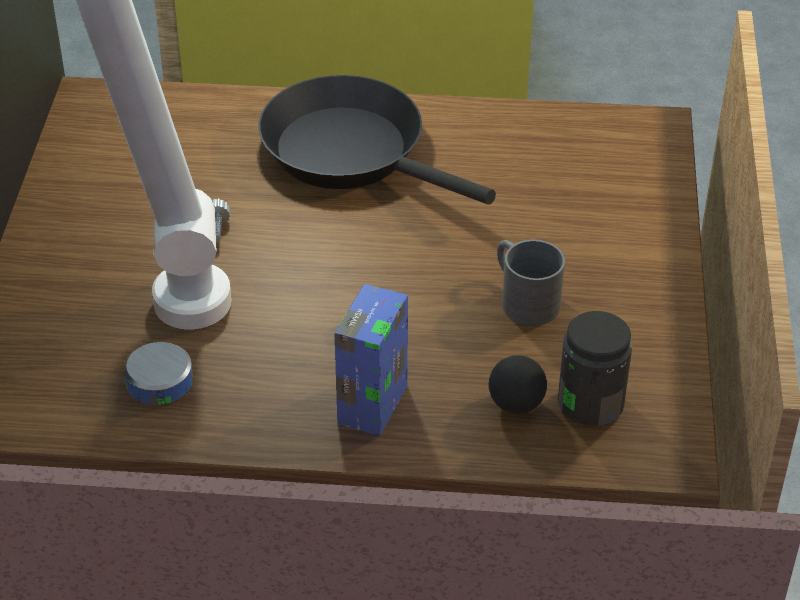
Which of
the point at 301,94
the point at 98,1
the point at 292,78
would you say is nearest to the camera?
the point at 98,1

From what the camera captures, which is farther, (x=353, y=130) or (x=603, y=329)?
(x=353, y=130)

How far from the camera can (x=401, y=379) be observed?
212.6 centimetres

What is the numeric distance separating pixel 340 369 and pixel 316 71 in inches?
69.55

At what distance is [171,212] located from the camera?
211.8 cm

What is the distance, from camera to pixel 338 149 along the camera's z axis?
2506 millimetres

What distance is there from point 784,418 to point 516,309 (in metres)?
0.441

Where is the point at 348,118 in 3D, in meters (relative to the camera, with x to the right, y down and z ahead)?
(-0.078, -0.274, 2.560)

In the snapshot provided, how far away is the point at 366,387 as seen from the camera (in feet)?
6.718

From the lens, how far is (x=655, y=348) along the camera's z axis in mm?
2212

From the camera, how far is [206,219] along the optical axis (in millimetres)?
2160

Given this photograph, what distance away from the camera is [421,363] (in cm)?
219.1

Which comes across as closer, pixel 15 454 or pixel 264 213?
pixel 15 454

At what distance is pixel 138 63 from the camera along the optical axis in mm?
1968

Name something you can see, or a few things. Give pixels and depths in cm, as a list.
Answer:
- mug (531, 280): 218.8 cm
- ball (517, 384): 207.8 cm

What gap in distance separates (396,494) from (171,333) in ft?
2.389

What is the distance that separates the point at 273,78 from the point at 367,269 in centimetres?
149.6

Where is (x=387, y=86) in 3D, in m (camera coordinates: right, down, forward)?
(-0.019, -0.321, 2.553)
